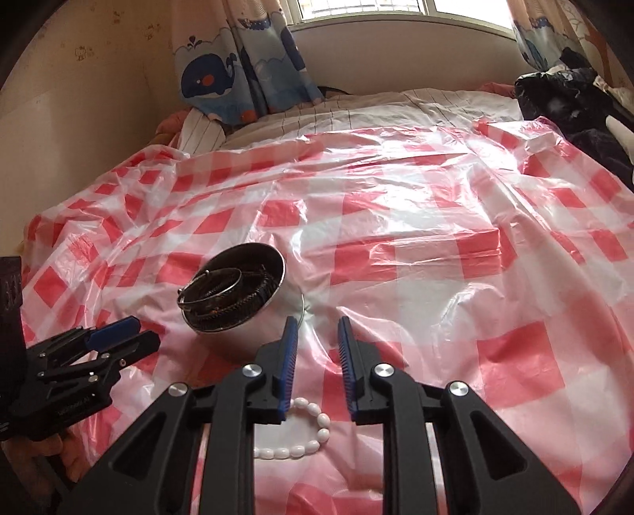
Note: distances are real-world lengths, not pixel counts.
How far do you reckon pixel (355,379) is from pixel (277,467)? 3.9 in
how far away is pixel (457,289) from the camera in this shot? 6.6 in
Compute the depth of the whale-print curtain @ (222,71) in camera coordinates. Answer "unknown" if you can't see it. 26.9 in
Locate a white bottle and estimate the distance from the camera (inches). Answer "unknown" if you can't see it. unknown
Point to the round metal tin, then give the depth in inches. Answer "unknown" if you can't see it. (246,337), 6.4 in
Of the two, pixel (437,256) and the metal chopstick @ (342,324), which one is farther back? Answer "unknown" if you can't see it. unknown
